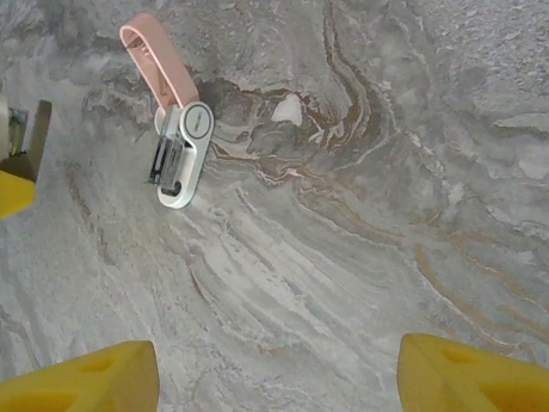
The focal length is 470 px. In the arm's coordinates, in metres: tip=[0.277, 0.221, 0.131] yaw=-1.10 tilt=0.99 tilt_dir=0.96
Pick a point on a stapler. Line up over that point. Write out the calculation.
Stapler: pixel (184, 122)
Spot straight below the gripper: (452, 363)
Offset right in the picture ≈ -0.126 m
Offset up in the picture ≈ 0.137 m
Picture right, in the arm's axes = (cos(yaw), sin(yaw)) = (cos(-1.10), sin(-1.10)) = (0.454, -0.891)
Picture up, in the arm's axes = (-sin(yaw), cos(yaw)) = (0.891, 0.454)
Move = offset right × picture right + offset up × picture up = -0.126 × (0.454, -0.891) + 0.137 × (0.891, 0.454) = (0.065, 0.174) m
Goal = tip + move = (0.277, 0.221) + (0.065, 0.174) = (0.342, 0.395) m
Distance to move = √(0.065² + 0.174²) = 0.186 m
Already lined up (within 0.02 m)? 0.186 ≥ 0.02, so no
